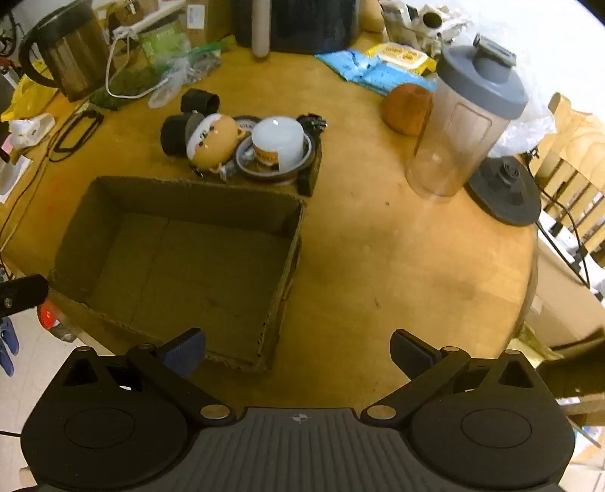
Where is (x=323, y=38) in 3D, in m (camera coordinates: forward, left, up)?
(0.416, -0.048, 0.429)

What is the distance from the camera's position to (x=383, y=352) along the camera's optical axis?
0.25 meters

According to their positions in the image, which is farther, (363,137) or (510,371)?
(363,137)

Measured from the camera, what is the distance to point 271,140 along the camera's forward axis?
0.27 m

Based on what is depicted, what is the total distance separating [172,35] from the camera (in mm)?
408

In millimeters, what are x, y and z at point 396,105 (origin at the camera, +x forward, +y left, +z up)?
(324, -131, 213)

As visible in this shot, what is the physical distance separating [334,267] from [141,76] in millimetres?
503

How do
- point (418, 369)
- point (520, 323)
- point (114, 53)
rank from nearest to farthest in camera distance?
point (418, 369), point (520, 323), point (114, 53)

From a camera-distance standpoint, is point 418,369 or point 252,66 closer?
point 418,369

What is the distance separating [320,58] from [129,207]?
433 millimetres

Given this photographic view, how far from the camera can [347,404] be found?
23.0 cm

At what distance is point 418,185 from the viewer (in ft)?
1.01

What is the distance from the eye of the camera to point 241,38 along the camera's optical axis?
0.46 meters

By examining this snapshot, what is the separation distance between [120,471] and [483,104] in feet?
0.92

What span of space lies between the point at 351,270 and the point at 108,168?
381 millimetres

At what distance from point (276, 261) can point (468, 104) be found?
233mm

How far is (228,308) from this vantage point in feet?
0.85

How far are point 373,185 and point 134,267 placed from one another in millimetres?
291

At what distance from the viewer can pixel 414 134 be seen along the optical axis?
1.131 feet

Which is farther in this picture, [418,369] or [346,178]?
[346,178]

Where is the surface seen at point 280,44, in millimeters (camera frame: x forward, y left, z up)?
(438, 36, 431)

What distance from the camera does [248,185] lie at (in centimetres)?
31.8

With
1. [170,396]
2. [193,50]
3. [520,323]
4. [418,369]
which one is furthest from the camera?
[193,50]
